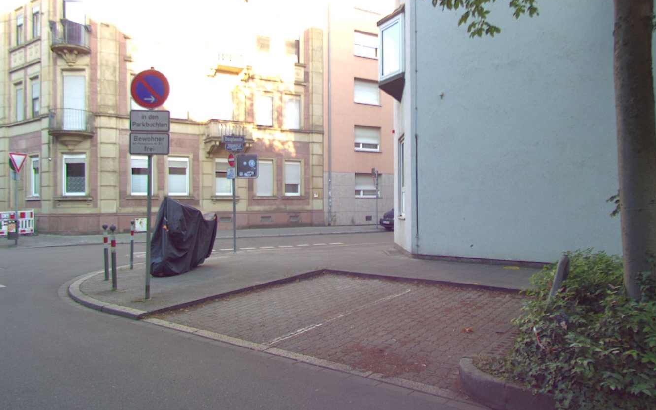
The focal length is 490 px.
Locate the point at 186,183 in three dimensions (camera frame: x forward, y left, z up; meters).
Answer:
(23.41, 6.78, 0.99)

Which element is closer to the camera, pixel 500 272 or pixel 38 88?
pixel 500 272

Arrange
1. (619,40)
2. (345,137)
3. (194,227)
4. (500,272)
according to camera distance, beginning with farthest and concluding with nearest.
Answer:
1. (345,137)
2. (194,227)
3. (500,272)
4. (619,40)

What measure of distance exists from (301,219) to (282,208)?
1.23 m

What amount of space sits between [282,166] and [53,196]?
35.6 ft

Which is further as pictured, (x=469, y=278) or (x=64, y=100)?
(x=64, y=100)

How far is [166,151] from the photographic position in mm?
7134

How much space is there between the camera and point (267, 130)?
83.7 ft

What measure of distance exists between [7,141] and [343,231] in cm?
1725

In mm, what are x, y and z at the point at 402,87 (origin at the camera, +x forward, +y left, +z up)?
(12337, -1858, 2882)

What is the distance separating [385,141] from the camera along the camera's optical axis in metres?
29.7

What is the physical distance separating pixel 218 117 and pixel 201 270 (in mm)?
15183

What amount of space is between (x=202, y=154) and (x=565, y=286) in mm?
18804

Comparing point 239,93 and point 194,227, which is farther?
point 239,93

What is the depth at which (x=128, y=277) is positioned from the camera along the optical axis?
9605mm

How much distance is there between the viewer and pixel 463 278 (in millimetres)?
8604

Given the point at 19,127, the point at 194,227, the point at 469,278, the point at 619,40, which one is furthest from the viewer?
the point at 19,127

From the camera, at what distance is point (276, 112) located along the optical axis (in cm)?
2577

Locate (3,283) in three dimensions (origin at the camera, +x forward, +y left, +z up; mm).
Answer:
(8979, 6012, -1408)

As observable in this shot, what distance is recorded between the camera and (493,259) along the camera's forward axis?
10.2 metres

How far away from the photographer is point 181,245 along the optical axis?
985 cm

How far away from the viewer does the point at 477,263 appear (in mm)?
10380

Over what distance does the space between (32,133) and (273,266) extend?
1735 centimetres
